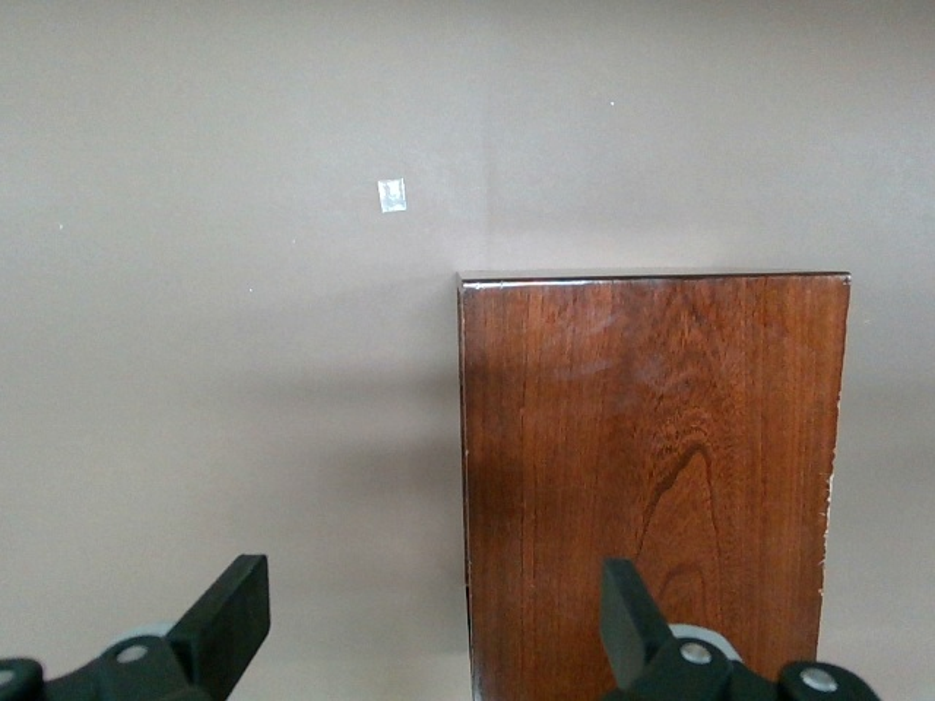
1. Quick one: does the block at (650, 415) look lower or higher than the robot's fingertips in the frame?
higher
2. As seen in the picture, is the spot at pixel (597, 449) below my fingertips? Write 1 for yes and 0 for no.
0
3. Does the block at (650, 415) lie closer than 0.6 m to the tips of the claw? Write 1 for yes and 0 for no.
1
